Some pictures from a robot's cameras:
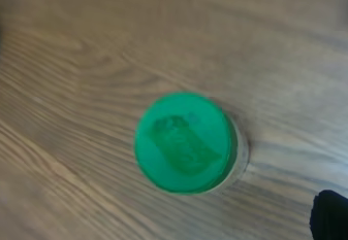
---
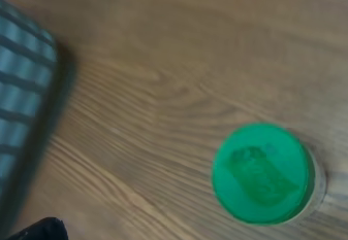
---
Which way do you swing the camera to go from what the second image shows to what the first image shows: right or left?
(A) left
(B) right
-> B
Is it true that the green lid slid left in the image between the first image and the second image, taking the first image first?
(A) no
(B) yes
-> A
